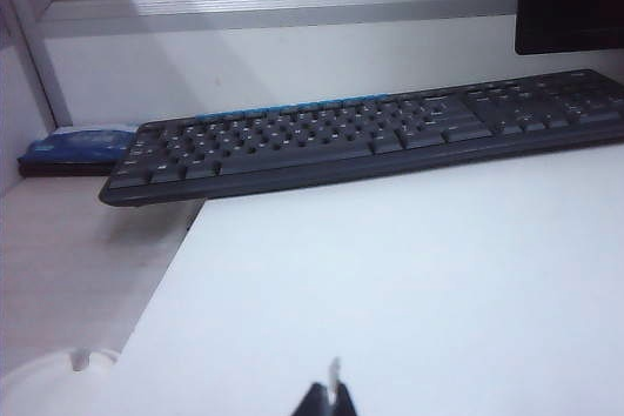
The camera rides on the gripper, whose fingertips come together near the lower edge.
Input: Is the gripper lined up with the keyboard at (x=386, y=127) to within 4.3 centimeters?
Output: No
Input: How far forward until the jaws are level with the keyboard at (x=386, y=127) in cm?
Output: 33.9 centimeters
